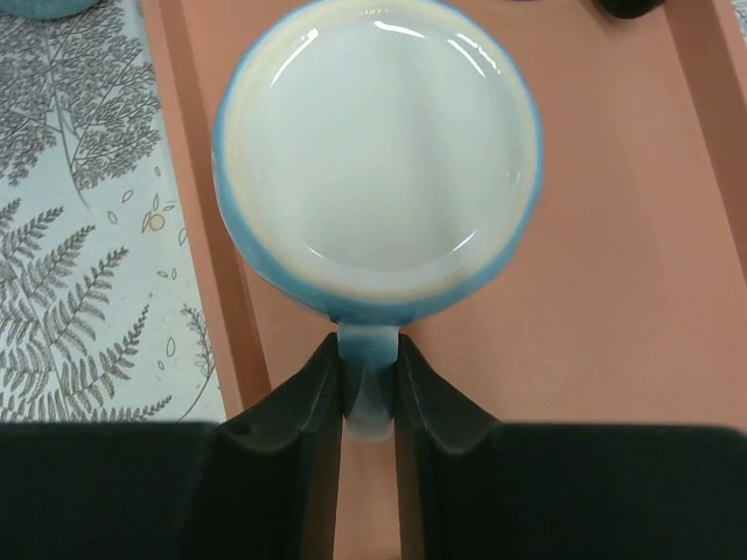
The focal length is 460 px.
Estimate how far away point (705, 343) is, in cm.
18.9
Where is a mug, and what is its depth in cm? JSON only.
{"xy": [377, 131], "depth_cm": 10.6}
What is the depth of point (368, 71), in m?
0.107
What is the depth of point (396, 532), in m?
0.185
